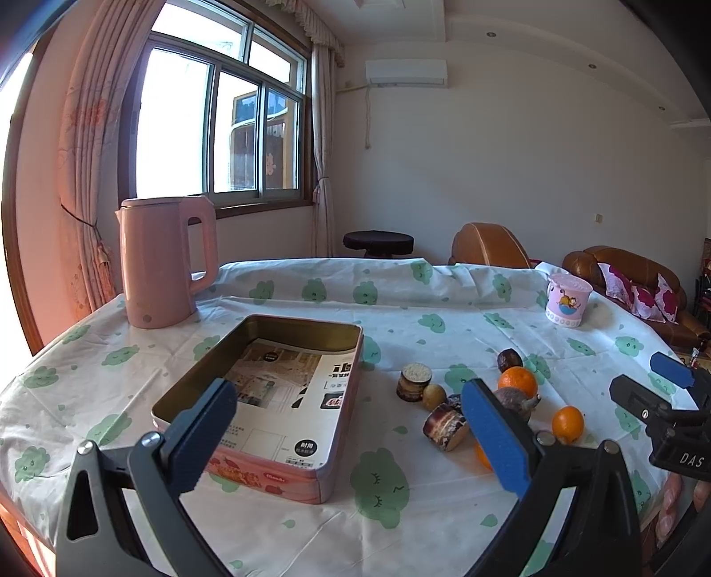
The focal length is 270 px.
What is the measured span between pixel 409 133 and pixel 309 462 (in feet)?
8.929

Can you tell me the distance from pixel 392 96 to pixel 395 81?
0.172 meters

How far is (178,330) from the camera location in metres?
0.378

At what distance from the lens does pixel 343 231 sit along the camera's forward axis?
105.82 inches

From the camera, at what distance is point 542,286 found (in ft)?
1.650

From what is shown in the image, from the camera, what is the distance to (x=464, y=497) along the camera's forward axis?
0.153m

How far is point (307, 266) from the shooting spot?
0.517 m

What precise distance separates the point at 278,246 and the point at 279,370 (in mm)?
1829

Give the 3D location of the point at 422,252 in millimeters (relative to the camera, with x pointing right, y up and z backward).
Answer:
(728, 504, -2562)

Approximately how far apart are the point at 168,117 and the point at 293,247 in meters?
1.475

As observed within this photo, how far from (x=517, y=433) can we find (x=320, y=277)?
45.7cm

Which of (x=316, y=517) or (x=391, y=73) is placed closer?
(x=316, y=517)

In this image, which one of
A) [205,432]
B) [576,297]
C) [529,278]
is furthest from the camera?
[529,278]

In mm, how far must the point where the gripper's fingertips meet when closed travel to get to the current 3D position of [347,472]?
111

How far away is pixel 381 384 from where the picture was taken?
11.35 inches

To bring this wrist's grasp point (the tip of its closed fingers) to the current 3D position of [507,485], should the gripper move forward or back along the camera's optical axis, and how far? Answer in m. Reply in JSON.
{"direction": "back", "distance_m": 0.072}

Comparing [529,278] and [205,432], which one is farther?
[529,278]

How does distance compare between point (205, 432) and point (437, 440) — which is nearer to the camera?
point (205, 432)

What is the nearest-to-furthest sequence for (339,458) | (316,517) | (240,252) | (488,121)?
(316,517), (339,458), (240,252), (488,121)

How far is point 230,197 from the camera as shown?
4.928 ft

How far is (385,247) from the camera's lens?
2113 mm

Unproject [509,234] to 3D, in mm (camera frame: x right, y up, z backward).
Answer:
(962, 413, -1377)

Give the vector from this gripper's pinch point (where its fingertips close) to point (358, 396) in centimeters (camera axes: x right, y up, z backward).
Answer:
(1.1, -6.1, -14.1)

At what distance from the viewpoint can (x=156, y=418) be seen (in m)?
0.157

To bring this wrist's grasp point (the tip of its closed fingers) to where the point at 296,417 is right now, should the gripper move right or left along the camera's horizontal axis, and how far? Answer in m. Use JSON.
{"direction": "left", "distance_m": 0.048}

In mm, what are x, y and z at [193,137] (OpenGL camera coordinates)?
(-855, 925, -1121)

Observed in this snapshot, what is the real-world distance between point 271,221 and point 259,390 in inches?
71.18
